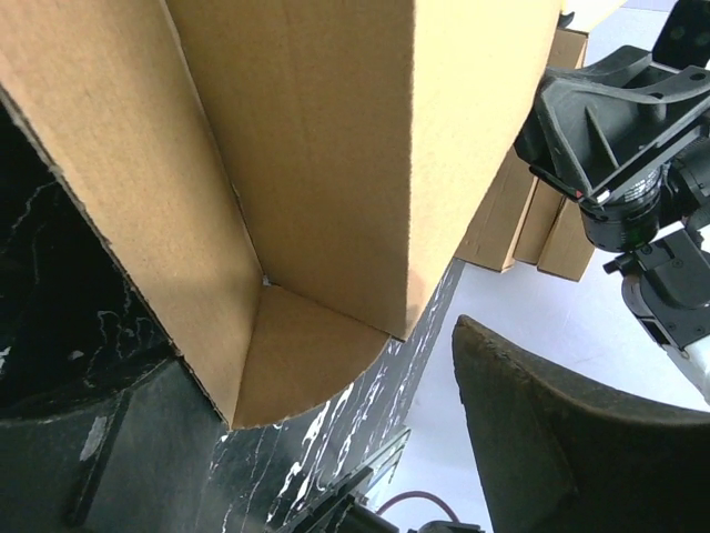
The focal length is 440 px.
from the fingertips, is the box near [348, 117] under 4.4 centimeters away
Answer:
No
